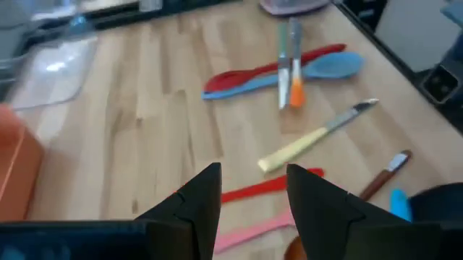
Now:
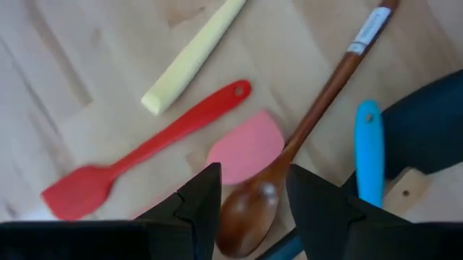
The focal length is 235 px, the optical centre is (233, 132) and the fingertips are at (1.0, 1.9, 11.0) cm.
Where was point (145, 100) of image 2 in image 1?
[260, 163]
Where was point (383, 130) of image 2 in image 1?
[410, 209]
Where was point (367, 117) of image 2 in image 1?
[398, 197]
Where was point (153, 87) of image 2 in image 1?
[267, 157]
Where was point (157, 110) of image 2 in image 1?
[266, 169]
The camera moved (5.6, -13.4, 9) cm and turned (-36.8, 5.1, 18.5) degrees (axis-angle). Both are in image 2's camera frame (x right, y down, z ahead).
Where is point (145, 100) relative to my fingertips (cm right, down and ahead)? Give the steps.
Same point in image 1: (260, 163)
Lens distortion: small
Without the rotation = (260, 163) rotated by (36.8, -5.1, -18.5) degrees = (223, -5)
Shift in y = -5 − 100 = -105 px
Pixels from centre = -5 − 132 = -137 px
Depth = (focal length × move down − pixels from centre × move ahead) ÷ shift = (235 × (-13.4) − (-137) × 9) ÷ (-105) = (-3149 − (-1233)) ÷ (-105) = -1916 ÷ (-105) = 18.2 cm
Right of the camera = (x − centre x) × depth ÷ focal length = (145 − 233) × 18.2 ÷ 235 = -6.8 cm
Down from the camera = (y − centre y) × depth ÷ focal length = (100 − 132) × 18.2 ÷ 235 = -2.5 cm
From the fingertips = (right, down, depth) − fingertips = (-6.8, -2.5, 18.2) − (1.0, 1.9, 11.0) = (-7.8, -4.4, 7.2) cm
Between the fingers? no
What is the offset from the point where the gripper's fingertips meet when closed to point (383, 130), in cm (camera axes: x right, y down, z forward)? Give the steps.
Same point in image 1: (410, 209)
Lens distortion: small
Without the rotation = (410, 209) rotated by (36.8, -5.1, -18.5) degrees = (381, -4)
Shift in y = -4 − 130 = -134 px
Pixels from centre = -4 − 132 = -136 px
Depth = (focal length × move down − pixels from centre × move ahead) ÷ shift = (235 × (-13.4) − (-136) × 9) ÷ (-134) = (-3149 − (-1224)) ÷ (-134) = -1925 ÷ (-134) = 14.4 cm
Right of the camera = (x − centre x) × depth ÷ focal length = (383 − 233) × 14.4 ÷ 235 = 9.2 cm
Down from the camera = (y − centre y) × depth ÷ focal length = (130 − 132) × 14.4 ÷ 235 = -0.1 cm
From the fingertips = (right, down, depth) − fingertips = (9.2, -0.1, 14.4) − (1.0, 1.9, 11.0) = (8.2, -2.0, 3.4) cm
Between the fingers? no
